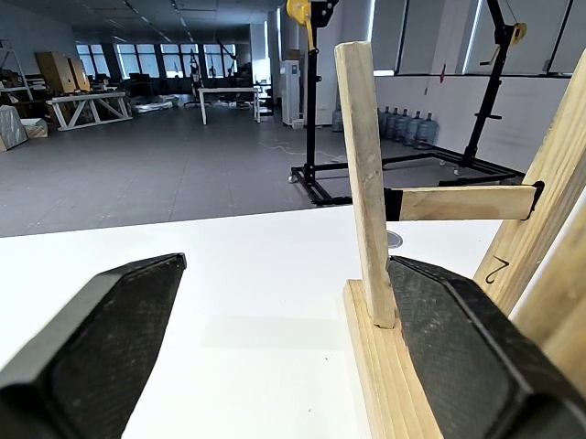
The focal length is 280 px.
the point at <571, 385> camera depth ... 4.5 cm
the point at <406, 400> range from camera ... 18.4 cm
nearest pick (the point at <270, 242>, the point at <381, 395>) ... The point at <381, 395>
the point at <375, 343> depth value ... 21.8 cm
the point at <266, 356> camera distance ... 24.7 cm
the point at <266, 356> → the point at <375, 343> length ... 9.5 cm
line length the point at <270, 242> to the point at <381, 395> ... 26.5 cm
